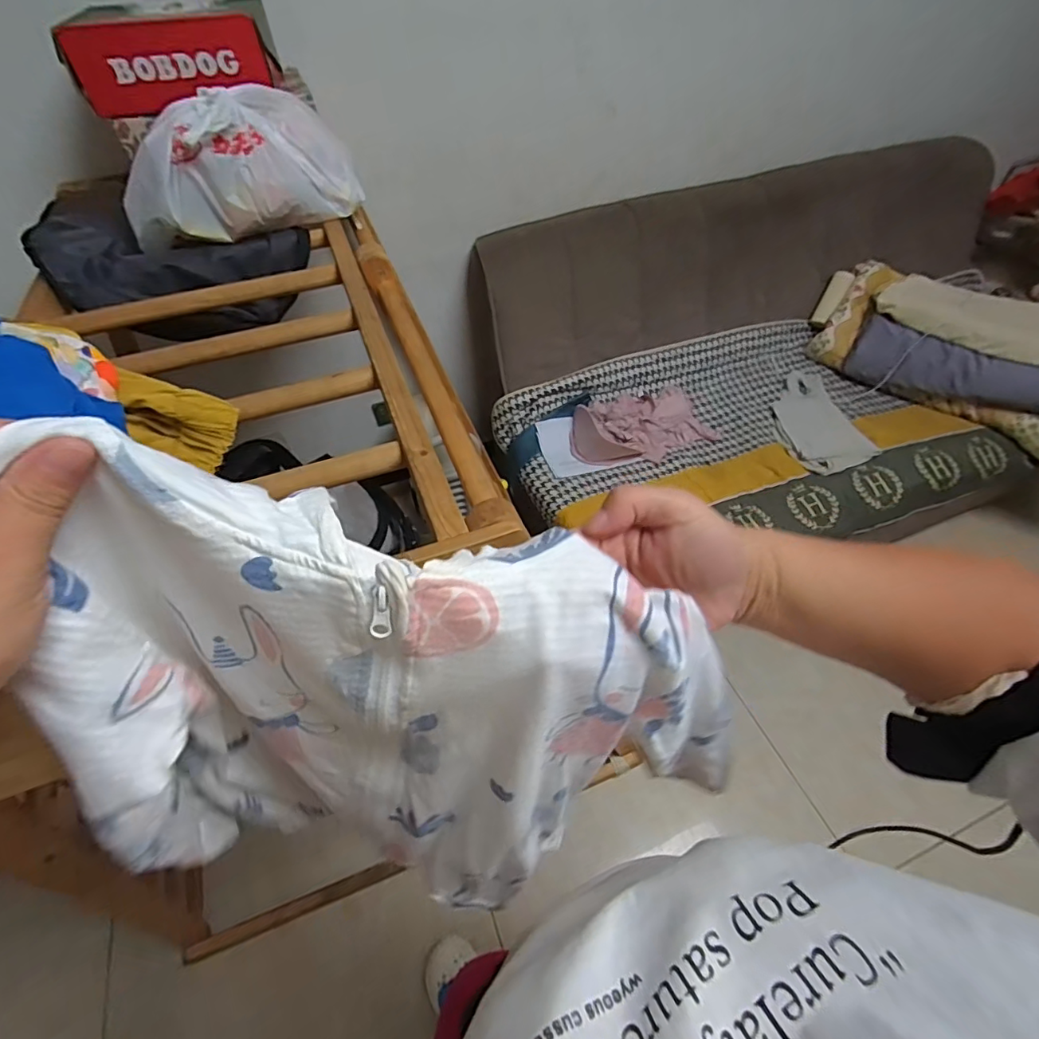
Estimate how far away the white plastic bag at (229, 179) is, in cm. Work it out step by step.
Opposite edges: (123, 204), (349, 155)
Physical span ≈ 35.9 cm
Span in pixels = √((349 − 123)² + (204 − 155)²) = 231 px
Focal length ≈ 520 px
Depth = focal length × physical span / span in pixels = 520 × 35.9 / 231 = 80.8 cm
